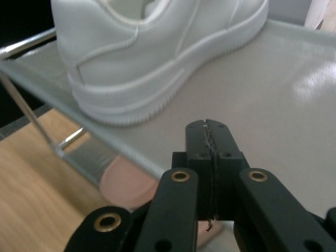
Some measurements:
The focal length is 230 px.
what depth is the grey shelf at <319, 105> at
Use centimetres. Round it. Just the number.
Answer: 19
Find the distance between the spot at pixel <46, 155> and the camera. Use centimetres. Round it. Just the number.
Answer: 43
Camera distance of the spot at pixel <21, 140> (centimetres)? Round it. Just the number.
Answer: 46
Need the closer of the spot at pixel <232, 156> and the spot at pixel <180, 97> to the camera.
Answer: spot at pixel <232, 156>
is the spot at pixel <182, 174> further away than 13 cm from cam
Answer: No
